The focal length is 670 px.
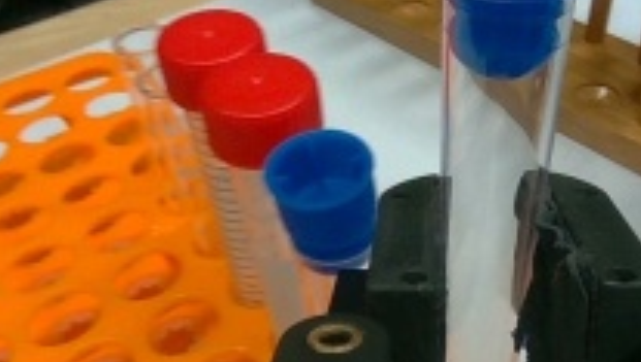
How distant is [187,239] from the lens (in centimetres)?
19.8

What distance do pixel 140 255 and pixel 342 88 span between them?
170 mm

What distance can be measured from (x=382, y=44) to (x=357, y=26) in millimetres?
26

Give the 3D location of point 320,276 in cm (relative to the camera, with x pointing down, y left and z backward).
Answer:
(1.4, 0.0, -10.1)

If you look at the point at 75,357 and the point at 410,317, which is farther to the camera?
the point at 75,357

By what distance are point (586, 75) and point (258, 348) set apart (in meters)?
0.21

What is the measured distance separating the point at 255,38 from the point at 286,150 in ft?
0.12

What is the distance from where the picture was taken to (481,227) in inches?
3.01

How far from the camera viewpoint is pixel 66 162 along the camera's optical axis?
242 millimetres

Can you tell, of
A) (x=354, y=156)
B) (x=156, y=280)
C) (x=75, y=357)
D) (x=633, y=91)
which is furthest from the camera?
(x=633, y=91)

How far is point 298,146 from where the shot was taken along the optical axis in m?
0.10

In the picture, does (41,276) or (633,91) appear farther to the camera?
(633,91)

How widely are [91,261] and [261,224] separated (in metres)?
0.08

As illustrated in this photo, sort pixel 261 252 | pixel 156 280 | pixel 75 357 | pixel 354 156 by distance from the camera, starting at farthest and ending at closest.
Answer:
1. pixel 156 280
2. pixel 75 357
3. pixel 261 252
4. pixel 354 156

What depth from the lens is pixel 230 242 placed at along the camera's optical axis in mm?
163

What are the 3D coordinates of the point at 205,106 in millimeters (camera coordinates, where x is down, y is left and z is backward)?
(-12, 18, -117)

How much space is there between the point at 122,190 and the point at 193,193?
28 mm

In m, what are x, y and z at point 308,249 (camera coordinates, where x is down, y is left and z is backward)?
(0.010, 0.002, -0.103)

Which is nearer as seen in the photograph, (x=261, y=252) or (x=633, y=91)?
(x=261, y=252)

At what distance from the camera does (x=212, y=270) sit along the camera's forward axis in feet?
0.62

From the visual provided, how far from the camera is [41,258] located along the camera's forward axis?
203 mm

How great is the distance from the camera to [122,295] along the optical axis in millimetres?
186

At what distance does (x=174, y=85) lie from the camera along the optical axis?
0.437 feet
